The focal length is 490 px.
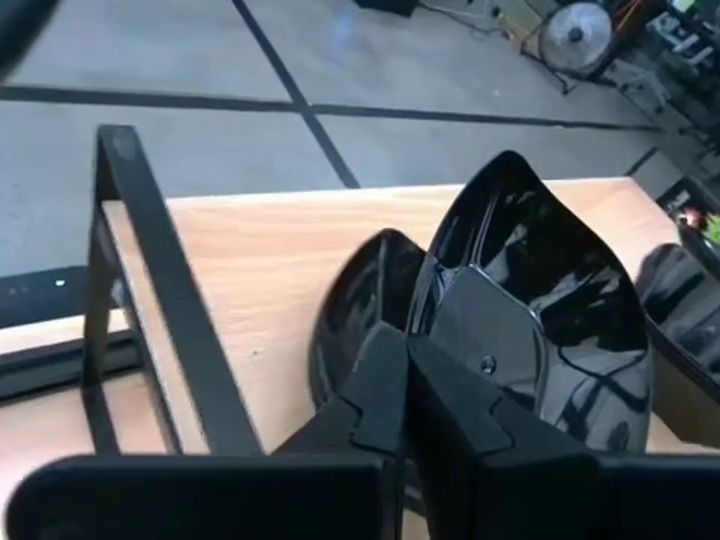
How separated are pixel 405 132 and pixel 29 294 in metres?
1.932

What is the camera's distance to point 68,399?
25.5 centimetres

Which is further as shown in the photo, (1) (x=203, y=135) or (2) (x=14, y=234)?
(1) (x=203, y=135)

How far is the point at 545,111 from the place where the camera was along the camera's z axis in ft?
10.700

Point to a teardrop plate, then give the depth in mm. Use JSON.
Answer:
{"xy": [537, 300], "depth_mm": 141}

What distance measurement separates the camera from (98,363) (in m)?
0.248

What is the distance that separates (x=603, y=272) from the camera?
0.142 metres

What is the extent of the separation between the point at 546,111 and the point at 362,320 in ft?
11.609

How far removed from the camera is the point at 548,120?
3214mm

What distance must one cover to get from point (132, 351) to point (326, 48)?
2544mm

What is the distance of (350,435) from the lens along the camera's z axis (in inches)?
2.45

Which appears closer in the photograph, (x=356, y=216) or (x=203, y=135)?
(x=356, y=216)

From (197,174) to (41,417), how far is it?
1.431 m

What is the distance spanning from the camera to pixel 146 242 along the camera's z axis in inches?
5.12

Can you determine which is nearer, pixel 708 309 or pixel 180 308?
pixel 180 308

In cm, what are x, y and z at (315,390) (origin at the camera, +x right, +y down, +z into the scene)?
(-1.4, 3.7, 14.8)

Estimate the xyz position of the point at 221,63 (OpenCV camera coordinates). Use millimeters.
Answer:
(-581, -863, 2035)

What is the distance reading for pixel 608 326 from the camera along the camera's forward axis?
14.1cm
